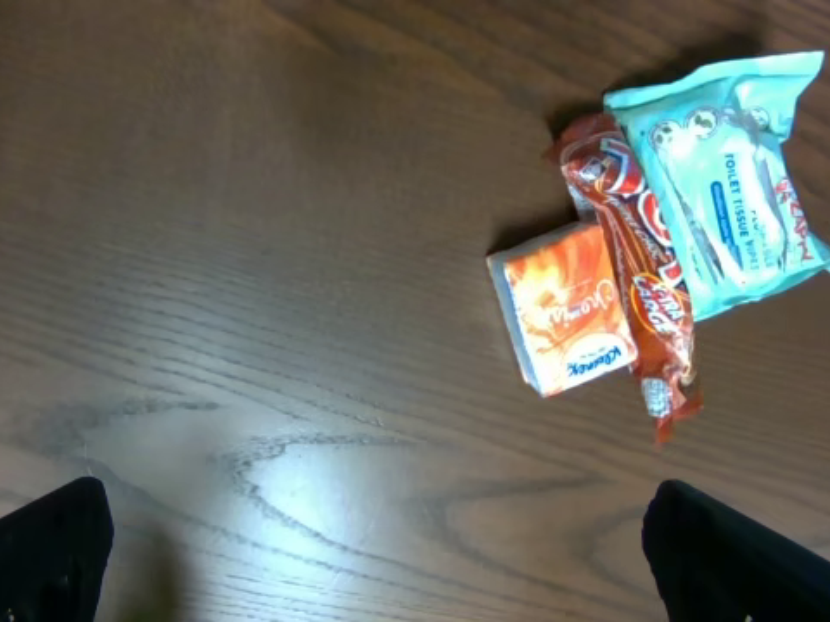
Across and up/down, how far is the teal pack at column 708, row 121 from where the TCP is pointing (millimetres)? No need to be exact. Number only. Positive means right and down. +150, -39
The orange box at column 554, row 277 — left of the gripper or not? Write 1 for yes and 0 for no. 0
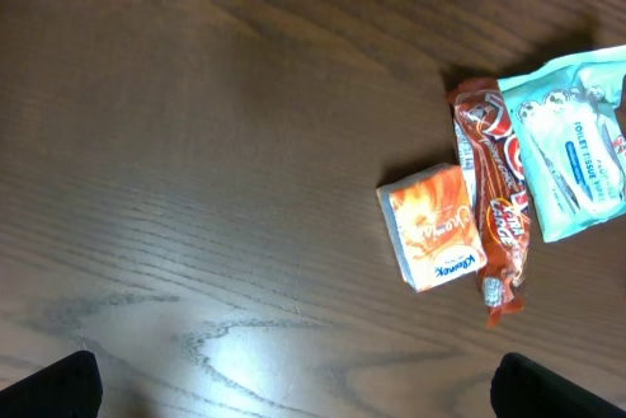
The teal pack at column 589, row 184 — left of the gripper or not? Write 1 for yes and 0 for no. 0
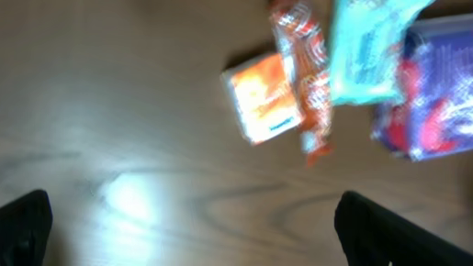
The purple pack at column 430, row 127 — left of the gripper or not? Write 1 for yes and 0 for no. 0
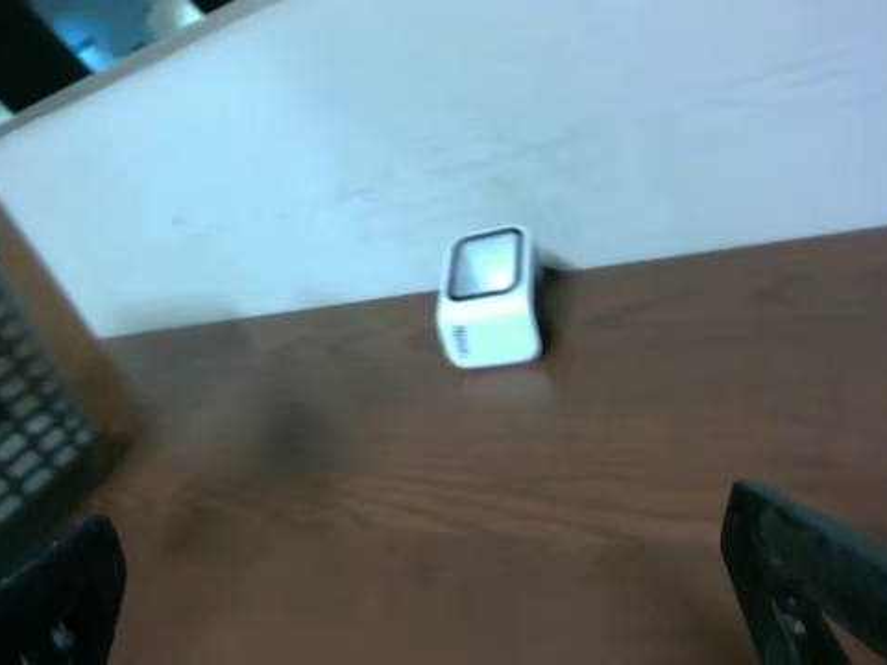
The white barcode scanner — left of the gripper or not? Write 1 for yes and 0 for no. 0
